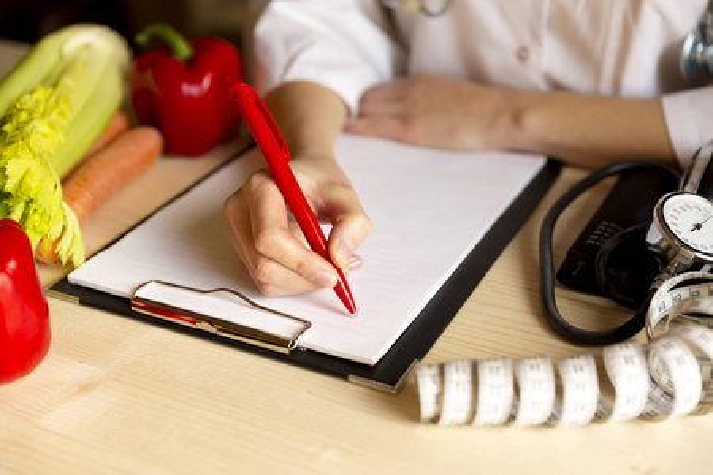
> Report the longest visible dimension of the red pen @ (285, 176).
1: 3.0 inches 2: 5.7 inches
2
> How far does the clipboard @ (328, 363) lie from the point of view of this shot?
1: 24.5 inches 2: 11.9 inches
1
> Hey, how wide's the red bell pepper @ (186, 89)?
1: 13.3 inches 2: 3.3 inches 3: 6.6 inches 4: 1.7 inches
2
